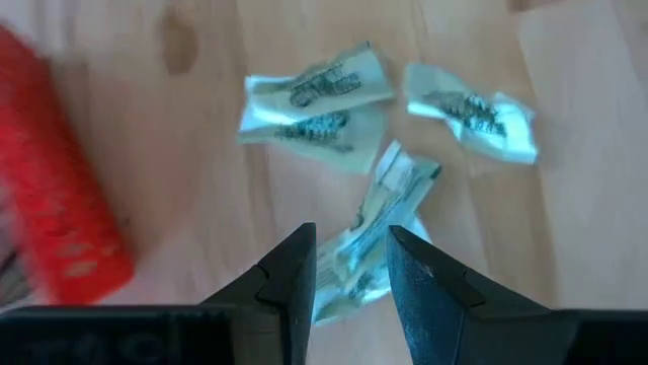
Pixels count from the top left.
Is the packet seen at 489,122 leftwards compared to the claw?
no

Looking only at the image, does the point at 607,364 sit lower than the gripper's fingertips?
yes

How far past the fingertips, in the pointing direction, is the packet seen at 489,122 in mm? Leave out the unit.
42

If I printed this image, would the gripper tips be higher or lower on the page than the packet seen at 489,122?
lower

